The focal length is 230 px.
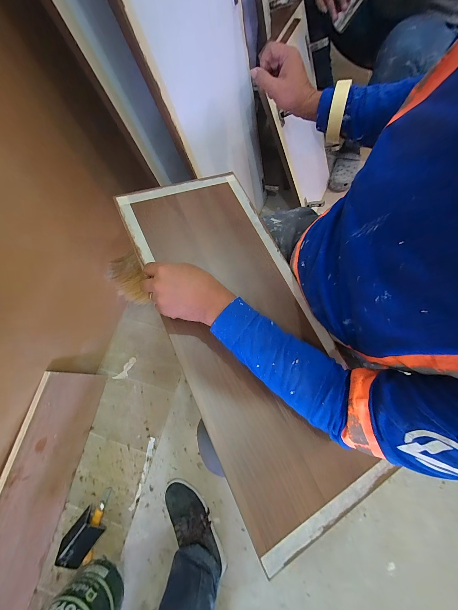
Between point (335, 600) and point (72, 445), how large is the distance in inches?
34.45

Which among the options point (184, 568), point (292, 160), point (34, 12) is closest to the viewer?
point (34, 12)

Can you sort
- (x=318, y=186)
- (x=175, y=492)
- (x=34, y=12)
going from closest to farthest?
1. (x=34, y=12)
2. (x=175, y=492)
3. (x=318, y=186)

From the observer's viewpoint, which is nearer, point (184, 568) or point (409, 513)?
point (184, 568)

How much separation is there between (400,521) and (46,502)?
3.428ft

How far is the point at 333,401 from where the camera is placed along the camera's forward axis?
29.7cm

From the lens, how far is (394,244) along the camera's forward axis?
24.5 cm

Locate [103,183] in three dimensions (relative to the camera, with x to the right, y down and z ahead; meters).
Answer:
(-0.369, -0.357, 0.678)

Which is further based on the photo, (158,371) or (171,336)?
(158,371)

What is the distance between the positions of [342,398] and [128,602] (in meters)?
0.90

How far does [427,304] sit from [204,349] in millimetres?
291

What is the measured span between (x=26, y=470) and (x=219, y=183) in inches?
33.87

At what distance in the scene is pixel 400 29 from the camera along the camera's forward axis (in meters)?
0.58

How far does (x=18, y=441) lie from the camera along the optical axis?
57.2 centimetres

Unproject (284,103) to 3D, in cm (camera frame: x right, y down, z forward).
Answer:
(10.8, -39.4, 45.0)

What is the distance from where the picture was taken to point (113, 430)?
78.6 centimetres

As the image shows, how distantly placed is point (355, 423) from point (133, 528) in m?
0.81

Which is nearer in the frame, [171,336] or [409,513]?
[171,336]

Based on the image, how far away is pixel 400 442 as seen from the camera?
0.24m

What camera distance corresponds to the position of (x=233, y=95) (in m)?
0.66

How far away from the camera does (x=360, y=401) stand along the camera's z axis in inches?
10.75

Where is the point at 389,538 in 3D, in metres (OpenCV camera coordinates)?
(0.473, 0.688, 0.681)

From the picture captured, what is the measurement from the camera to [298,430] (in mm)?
362
